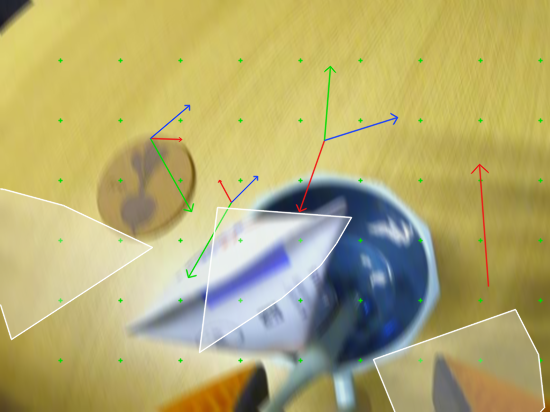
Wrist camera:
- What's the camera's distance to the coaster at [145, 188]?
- about 25.4 centimetres
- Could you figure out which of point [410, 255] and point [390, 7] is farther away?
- point [390, 7]
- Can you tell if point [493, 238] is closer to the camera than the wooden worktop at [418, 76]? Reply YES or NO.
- YES
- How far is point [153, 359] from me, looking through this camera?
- about 21.4 centimetres
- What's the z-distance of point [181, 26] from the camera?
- about 31.9 centimetres
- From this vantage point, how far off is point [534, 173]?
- about 20.3 centimetres
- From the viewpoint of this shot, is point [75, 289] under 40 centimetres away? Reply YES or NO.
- YES
